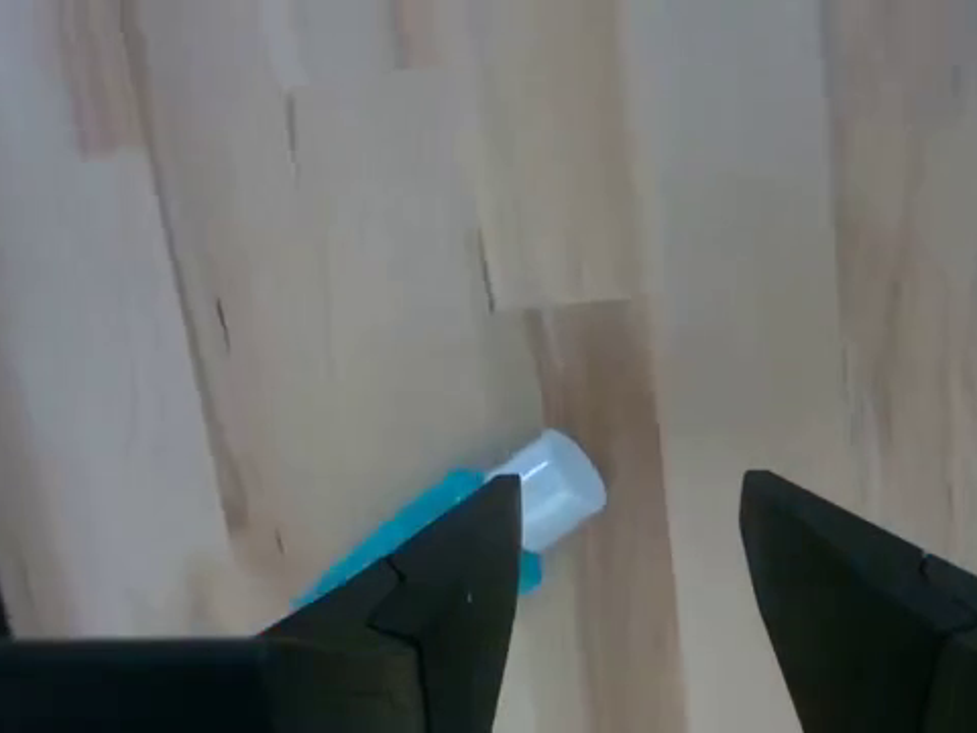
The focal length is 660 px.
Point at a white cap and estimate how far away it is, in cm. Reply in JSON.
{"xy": [562, 487], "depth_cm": 16.0}
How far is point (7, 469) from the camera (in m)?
0.211
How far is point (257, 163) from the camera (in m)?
0.173
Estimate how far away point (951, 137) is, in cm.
13.7
